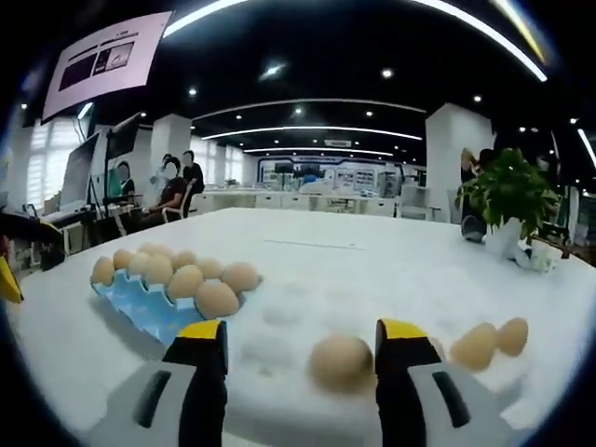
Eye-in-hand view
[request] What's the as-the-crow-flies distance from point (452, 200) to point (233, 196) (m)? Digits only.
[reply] 3.27
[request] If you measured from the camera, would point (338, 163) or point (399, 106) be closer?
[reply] point (399, 106)
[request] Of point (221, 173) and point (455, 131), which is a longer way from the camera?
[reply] point (221, 173)
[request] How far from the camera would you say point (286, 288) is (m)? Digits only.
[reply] 0.21
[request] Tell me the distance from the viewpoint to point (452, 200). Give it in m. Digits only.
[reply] 1.29
